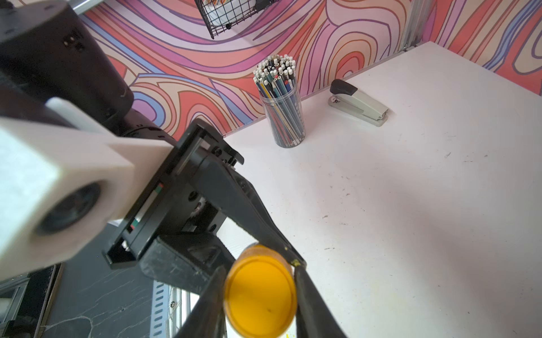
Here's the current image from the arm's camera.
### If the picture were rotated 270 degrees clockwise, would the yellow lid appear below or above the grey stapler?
Below

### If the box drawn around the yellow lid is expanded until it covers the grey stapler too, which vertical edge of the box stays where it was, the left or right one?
Left

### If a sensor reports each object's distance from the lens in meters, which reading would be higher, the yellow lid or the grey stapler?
The grey stapler

